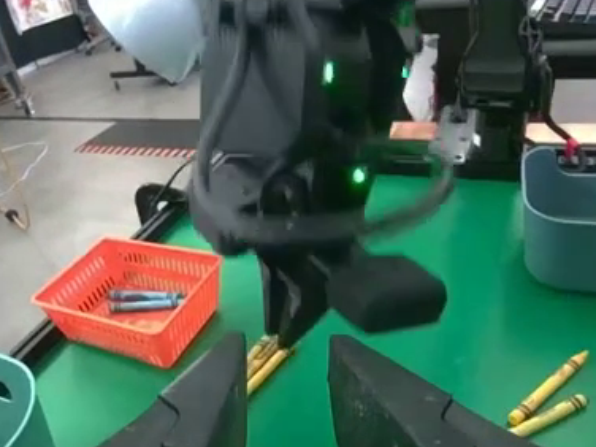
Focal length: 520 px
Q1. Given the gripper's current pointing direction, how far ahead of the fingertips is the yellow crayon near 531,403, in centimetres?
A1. 20.3 centimetres

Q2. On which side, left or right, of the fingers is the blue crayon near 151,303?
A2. left

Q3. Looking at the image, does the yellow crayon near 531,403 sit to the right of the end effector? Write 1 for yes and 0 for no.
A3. 1

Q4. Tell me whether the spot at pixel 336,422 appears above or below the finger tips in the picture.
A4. below

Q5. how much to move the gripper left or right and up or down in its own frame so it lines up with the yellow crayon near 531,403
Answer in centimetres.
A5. right by 18.9 centimetres; down by 15.4 centimetres

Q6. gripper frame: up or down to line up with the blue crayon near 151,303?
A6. down

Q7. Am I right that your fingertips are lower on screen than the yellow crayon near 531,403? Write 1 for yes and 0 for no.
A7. 0

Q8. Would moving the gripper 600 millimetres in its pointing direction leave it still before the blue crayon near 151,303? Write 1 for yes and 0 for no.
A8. 0

